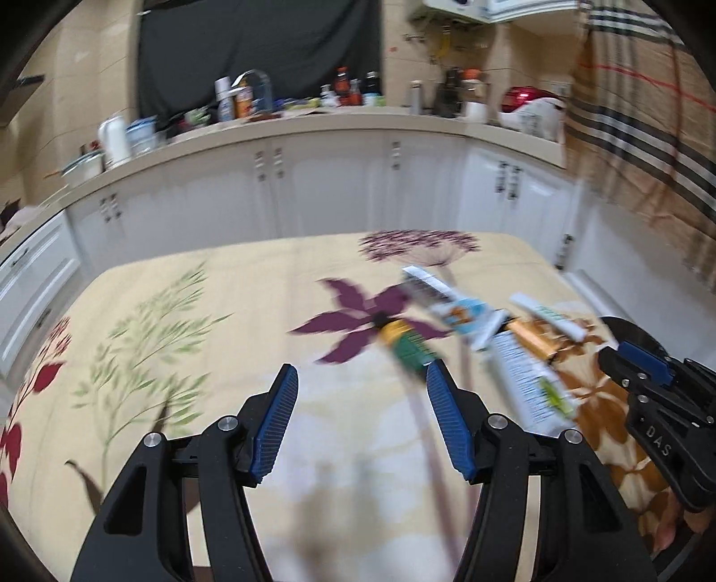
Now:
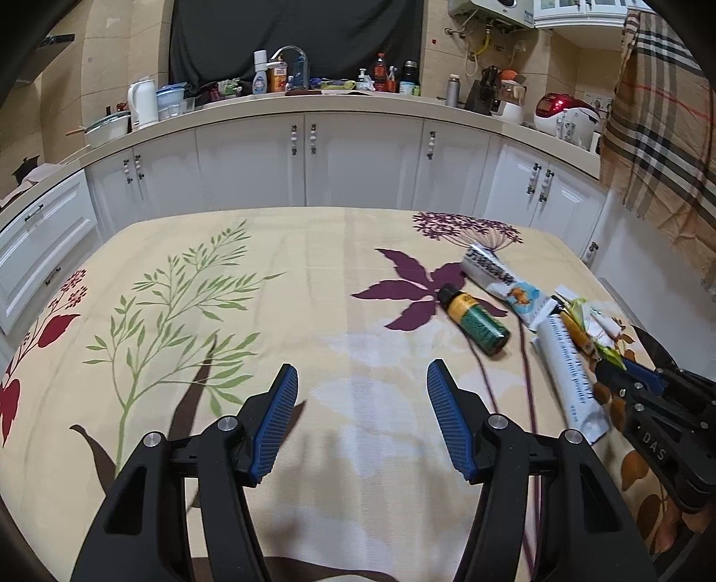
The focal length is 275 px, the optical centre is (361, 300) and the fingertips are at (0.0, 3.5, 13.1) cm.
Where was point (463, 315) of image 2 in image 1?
[397, 342]
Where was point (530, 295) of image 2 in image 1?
[473, 312]
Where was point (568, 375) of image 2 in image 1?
[521, 396]
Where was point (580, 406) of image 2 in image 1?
[537, 426]
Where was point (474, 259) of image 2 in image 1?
[411, 282]
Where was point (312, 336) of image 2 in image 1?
[252, 375]
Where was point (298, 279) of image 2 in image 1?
[243, 319]
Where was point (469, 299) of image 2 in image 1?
[404, 325]
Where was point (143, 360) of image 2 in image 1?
[117, 403]
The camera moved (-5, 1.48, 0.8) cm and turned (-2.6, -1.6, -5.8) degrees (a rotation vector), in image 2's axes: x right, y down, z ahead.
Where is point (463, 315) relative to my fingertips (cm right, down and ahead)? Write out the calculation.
In image 1: (397, 342)
Lens distortion: too large to triangulate
Depth ≈ 20.0 cm
Right of the camera ≈ 7.8 cm
Down from the camera ≈ 1.1 cm
Offset = (right, down, depth) − fingertips = (7.8, 1.1, 20.0) − (0.0, 3.5, 13.1) = (7.8, -2.4, 6.9) cm
Between the fingers? no
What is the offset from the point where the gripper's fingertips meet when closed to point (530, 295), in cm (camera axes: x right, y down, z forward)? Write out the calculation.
In image 1: (473, 312)
Lens distortion: too large to triangulate
Depth ≈ 21.5 cm
Right of the camera ≈ 15.2 cm
Down from the camera ≈ -0.4 cm
Offset = (right, down, depth) − fingertips = (15.2, -0.4, 21.5) − (0.0, 3.5, 13.1) = (15.2, -3.9, 8.4) cm
Between the fingers? no
